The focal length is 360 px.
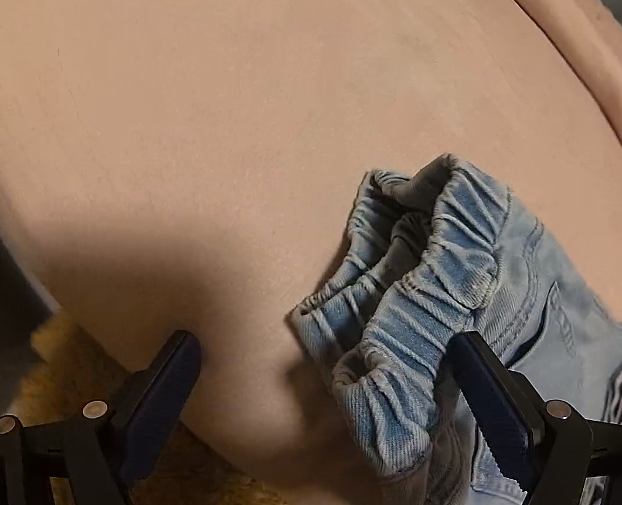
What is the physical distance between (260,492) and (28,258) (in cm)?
11.1

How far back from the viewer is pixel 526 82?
0.920 feet

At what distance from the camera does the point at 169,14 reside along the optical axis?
5.32 inches

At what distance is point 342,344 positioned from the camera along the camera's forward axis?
0.397 feet

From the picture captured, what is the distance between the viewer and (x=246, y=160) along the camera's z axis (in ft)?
0.439

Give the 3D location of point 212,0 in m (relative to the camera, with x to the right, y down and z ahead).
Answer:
(-0.053, -0.128, 0.148)

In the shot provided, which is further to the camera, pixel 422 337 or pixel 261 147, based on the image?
pixel 261 147

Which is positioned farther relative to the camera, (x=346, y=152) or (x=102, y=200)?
(x=346, y=152)

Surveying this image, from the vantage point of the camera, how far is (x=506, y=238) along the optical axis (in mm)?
120

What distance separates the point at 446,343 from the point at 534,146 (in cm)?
22.4

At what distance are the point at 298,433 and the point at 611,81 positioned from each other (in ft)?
2.158

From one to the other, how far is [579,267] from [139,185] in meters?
0.294

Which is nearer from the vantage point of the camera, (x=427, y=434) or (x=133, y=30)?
(x=427, y=434)

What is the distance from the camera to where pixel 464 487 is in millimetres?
93

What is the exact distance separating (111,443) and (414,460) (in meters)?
0.080

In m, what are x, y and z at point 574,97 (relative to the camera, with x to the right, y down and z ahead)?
(0.349, -0.202, 0.353)

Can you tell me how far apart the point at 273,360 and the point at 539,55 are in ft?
1.533

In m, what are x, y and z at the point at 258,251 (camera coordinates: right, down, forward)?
(-0.018, 0.000, 0.127)

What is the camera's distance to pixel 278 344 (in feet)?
0.399

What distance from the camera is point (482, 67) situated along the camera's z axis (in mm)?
244

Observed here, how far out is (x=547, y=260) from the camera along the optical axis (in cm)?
14.0

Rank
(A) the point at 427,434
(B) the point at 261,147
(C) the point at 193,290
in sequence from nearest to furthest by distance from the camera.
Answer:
(A) the point at 427,434 → (C) the point at 193,290 → (B) the point at 261,147

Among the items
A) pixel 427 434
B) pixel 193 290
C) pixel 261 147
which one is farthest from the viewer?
pixel 261 147
